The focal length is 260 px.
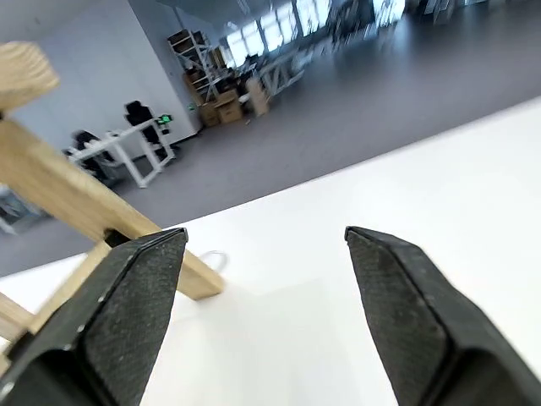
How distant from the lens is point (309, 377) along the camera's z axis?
192mm

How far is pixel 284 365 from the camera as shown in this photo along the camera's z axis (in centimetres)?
20.5

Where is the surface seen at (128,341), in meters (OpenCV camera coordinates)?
(-0.034, 0.030, 0.063)

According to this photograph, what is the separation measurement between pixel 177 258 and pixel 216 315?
7.81 inches

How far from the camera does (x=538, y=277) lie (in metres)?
0.191

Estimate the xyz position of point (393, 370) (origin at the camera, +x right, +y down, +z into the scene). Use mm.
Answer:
(34, 41, 70)

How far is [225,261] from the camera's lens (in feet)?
1.137

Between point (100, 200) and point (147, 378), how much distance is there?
0.170m

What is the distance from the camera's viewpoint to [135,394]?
0.214 ft

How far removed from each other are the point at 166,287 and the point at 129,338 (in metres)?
0.023

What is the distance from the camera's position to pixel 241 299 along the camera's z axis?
0.917 feet

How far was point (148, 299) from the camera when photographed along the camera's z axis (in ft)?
0.240

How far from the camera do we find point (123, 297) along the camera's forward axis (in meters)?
0.062

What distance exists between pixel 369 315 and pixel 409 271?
3.0 centimetres

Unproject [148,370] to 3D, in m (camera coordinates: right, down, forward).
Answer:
(-0.033, 0.042, 0.072)

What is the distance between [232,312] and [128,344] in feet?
0.707

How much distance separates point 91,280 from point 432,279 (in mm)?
81

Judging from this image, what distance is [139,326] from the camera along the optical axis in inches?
2.67
